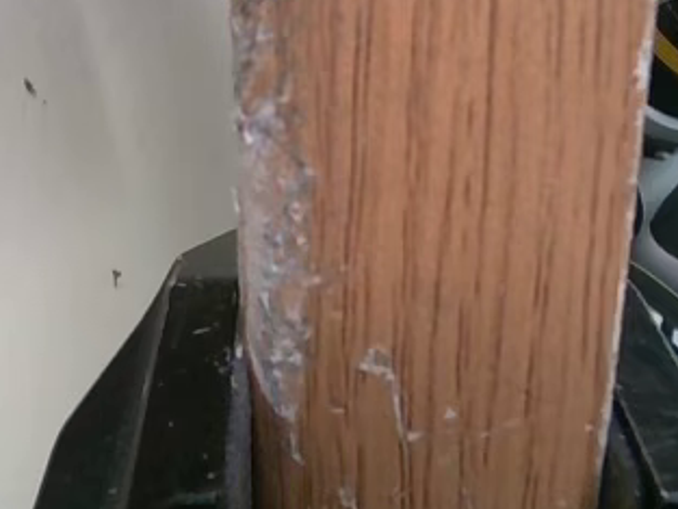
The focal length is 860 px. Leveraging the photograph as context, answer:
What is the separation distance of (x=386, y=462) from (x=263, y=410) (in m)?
0.010

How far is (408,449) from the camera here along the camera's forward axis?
0.064 meters

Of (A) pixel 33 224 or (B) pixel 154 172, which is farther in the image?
(B) pixel 154 172

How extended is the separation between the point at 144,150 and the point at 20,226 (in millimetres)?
62

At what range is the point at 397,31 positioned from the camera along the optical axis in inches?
2.25

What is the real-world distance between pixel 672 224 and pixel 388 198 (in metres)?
0.348

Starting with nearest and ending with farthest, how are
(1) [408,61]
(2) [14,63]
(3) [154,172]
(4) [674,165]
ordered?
(1) [408,61], (2) [14,63], (3) [154,172], (4) [674,165]

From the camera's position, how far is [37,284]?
0.610 feet

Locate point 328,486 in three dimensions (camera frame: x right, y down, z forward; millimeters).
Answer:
(-1, 18, 66)

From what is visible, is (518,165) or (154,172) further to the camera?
(154,172)

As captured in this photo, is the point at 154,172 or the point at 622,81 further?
the point at 154,172

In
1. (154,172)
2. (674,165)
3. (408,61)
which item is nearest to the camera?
(408,61)

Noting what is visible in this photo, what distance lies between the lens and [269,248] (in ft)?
0.199

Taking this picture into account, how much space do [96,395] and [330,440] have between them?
0.067 feet

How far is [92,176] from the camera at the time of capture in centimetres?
21.2

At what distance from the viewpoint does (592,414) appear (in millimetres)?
64

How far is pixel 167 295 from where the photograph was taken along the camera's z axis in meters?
0.082

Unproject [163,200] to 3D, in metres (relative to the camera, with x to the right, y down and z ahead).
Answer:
(-0.051, -0.016, 0.246)

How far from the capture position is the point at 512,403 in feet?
0.206

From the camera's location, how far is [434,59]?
58mm

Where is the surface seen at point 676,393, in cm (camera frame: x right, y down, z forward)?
(2.7, 1.1, 7.0)

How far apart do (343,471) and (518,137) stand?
0.028 meters
